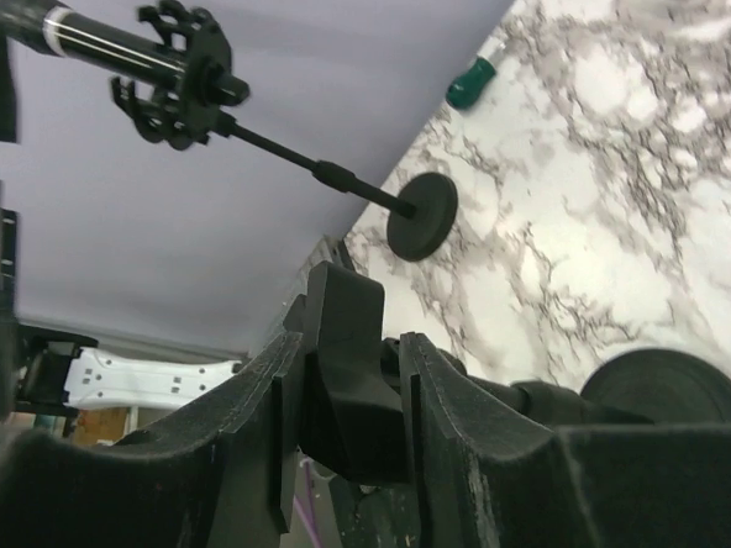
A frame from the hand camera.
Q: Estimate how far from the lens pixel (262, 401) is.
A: 9.3 cm.
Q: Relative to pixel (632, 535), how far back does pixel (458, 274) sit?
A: 47.4 cm.
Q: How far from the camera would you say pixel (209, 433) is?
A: 7.4 cm.
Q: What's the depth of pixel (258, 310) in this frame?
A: 83.4 cm.
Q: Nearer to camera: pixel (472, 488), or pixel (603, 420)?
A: Pixel (472, 488).
